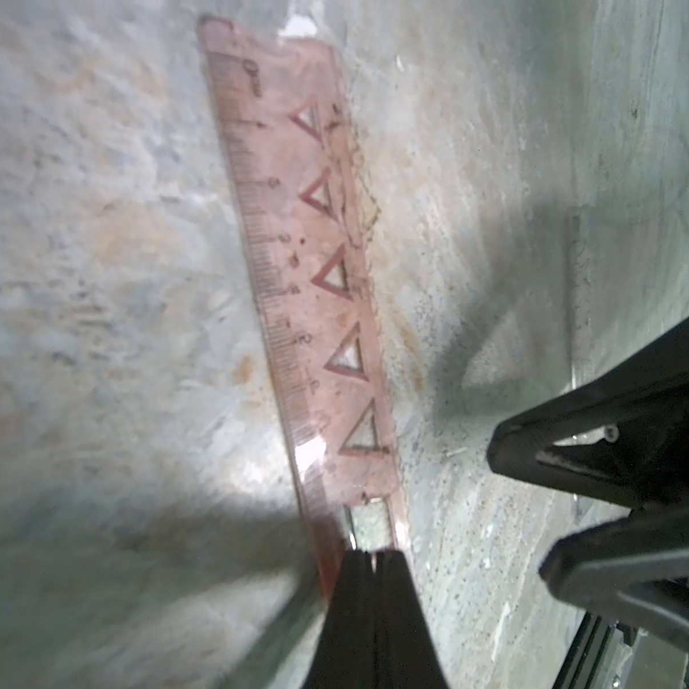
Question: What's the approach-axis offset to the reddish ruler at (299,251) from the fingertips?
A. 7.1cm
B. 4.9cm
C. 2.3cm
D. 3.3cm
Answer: C. 2.3cm

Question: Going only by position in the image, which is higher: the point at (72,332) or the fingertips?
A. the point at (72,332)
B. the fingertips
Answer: A. the point at (72,332)

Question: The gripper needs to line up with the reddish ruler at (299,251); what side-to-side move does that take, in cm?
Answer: Left: 1.6cm

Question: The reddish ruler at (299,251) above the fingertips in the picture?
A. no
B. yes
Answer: B. yes

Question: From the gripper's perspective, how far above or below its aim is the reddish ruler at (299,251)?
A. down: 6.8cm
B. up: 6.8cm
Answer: B. up: 6.8cm

